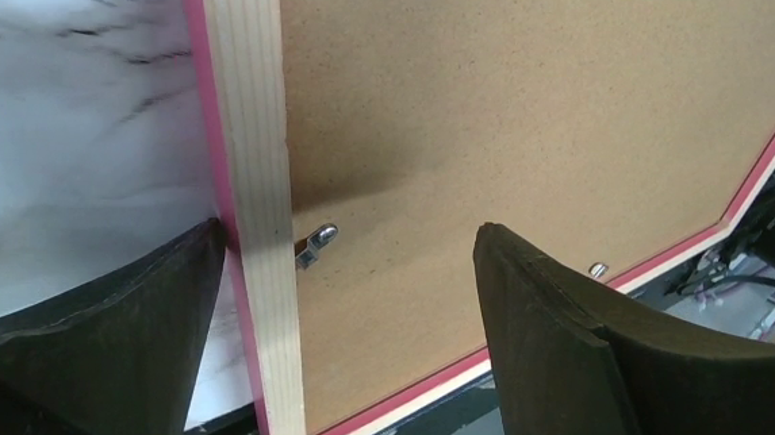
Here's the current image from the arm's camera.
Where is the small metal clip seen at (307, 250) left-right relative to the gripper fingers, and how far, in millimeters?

left 15 mm

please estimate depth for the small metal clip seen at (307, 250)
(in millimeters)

about 164 mm

